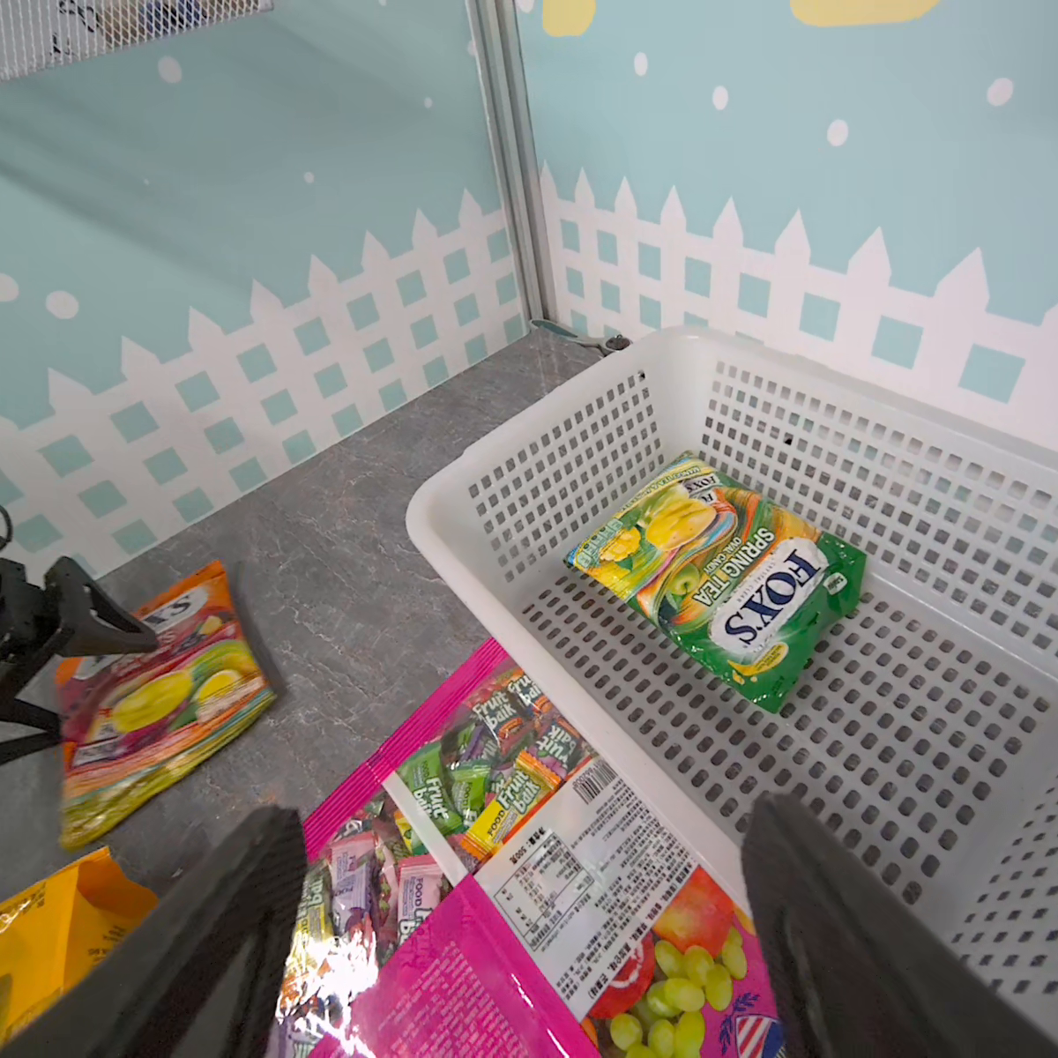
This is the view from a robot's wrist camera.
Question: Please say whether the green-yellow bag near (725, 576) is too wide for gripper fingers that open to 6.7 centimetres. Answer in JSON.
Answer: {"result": true}

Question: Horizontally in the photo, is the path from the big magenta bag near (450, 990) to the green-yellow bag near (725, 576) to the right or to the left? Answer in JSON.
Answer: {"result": "right"}

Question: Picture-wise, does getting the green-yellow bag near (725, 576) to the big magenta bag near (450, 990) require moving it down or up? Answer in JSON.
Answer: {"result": "down"}

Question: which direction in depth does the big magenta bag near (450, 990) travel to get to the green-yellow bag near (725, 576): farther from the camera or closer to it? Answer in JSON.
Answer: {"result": "farther"}

